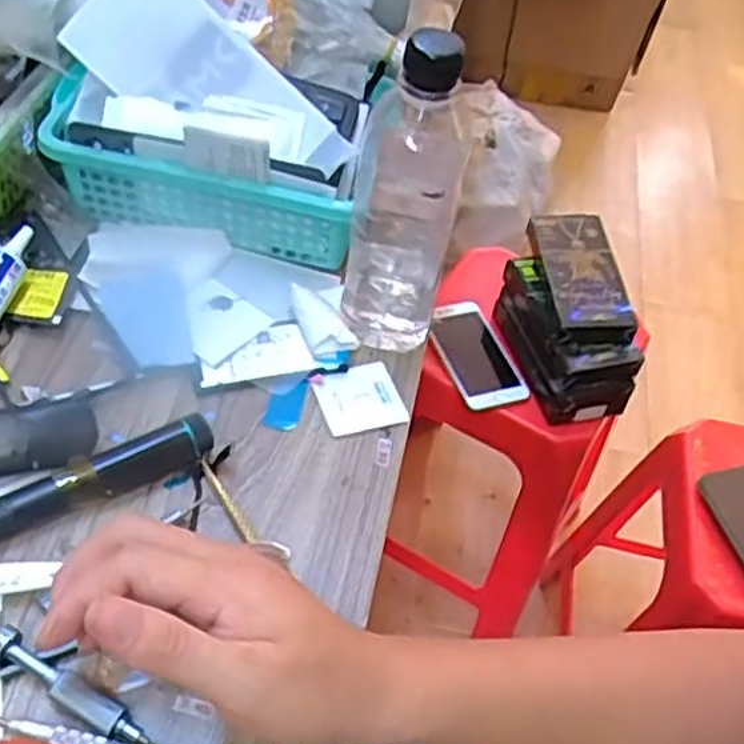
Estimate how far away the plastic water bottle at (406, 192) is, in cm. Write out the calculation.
Endpoints: (438, 28), (375, 349)
True span ≈ 18.9 cm
Span in the image = sqrt((438 - 375)^2 + (349 - 28)^2) = 327 px
Focal length ≈ 840 px
Distance from the camera = focal length * true span / span in the image = 840 * 18.9 / 327 = 48.6 cm
